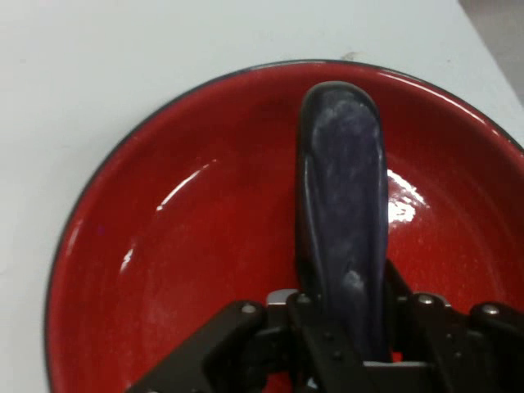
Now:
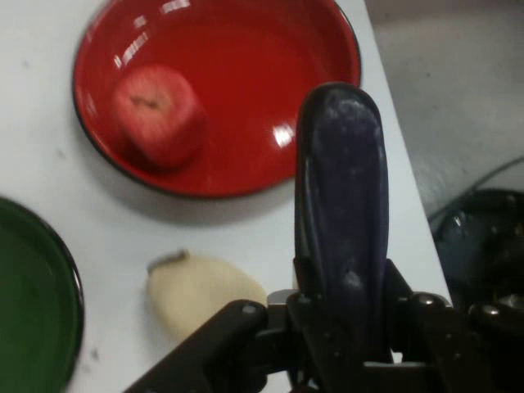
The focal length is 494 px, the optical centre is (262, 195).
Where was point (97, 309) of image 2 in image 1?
out of view
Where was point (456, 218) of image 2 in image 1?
out of view
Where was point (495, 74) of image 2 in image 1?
out of view
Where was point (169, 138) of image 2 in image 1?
out of view
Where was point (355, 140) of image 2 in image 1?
moved
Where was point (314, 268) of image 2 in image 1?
on the gripper
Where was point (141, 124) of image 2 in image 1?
out of view
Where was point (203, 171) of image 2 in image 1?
out of view
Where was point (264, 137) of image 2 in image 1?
out of view
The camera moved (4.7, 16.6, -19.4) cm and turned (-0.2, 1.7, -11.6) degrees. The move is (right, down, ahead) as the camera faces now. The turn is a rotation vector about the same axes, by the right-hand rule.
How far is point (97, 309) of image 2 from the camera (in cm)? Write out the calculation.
Same point in image 1: out of view, so can't triangulate
Depth ~ 38.9 cm
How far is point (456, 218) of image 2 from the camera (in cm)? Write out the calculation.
Same point in image 1: out of view, so can't triangulate
Depth ~ 91.8 cm
